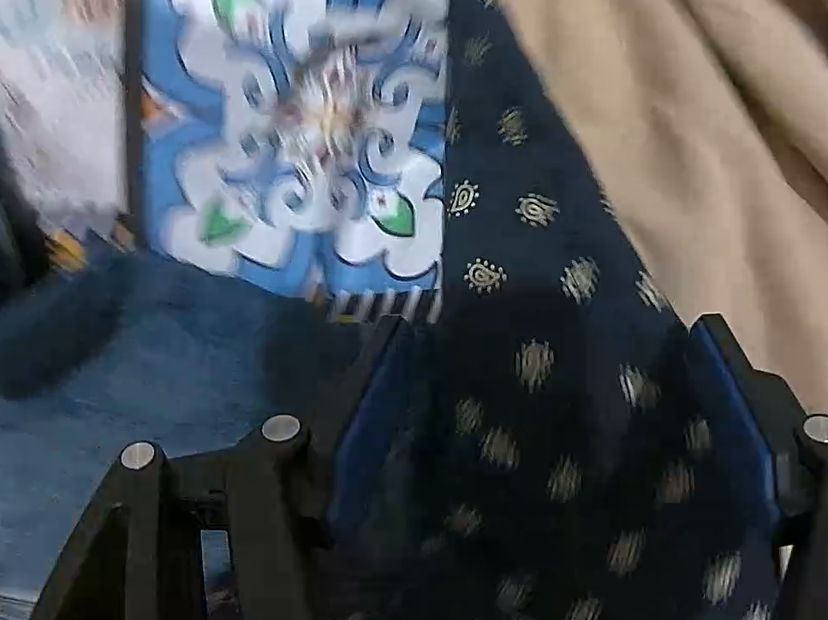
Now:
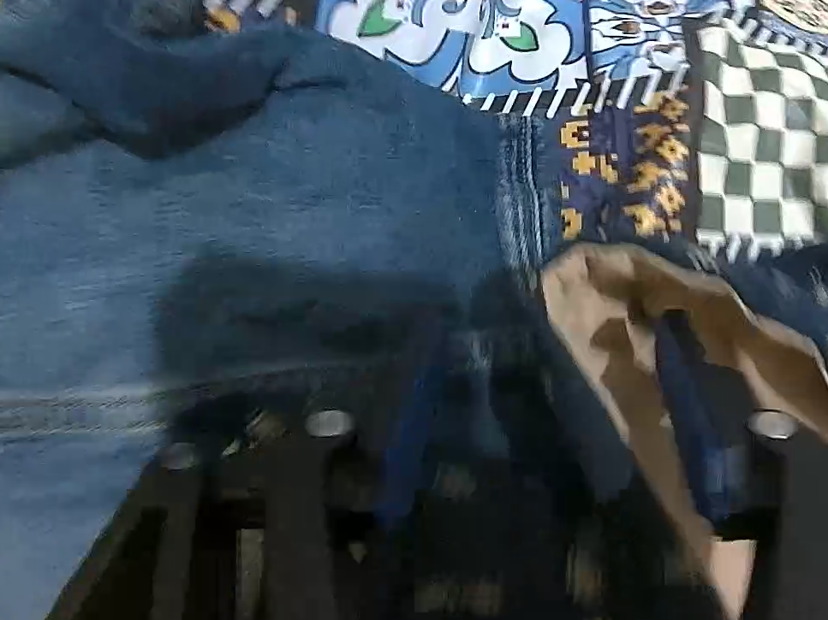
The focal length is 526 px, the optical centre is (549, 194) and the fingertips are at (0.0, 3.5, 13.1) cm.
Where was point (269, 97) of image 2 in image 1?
[110, 333]
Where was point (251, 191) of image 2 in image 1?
[107, 434]
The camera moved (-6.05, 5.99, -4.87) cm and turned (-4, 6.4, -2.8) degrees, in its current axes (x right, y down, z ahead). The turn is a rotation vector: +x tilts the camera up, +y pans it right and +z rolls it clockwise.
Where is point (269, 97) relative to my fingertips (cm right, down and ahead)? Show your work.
In image 1: (110, 333)
Lens distortion: too large to triangulate
Depth by eye ≈ 15.3 cm
Right of the camera ≈ -9.2 cm
Down from the camera ≈ -3.2 cm
From the fingertips = (right, down, depth) - fingertips = (-9.2, -3.2, 15.3) - (0.0, 3.5, 13.1) = (-9.2, -6.7, 2.2) cm
Is that point where the fingertips would close? no
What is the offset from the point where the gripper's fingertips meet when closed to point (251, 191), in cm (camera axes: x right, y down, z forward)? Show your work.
In image 1: (107, 434)
Lens distortion: too large to triangulate
Depth by eye ≈ 14.0 cm
Right of the camera ≈ -9.0 cm
Down from the camera ≈ -0.1 cm
From the fingertips = (right, down, depth) - fingertips = (-9.0, -0.1, 14.0) - (0.0, 3.5, 13.1) = (-9.0, -3.6, 0.9) cm
Is that point where the fingertips would close? no
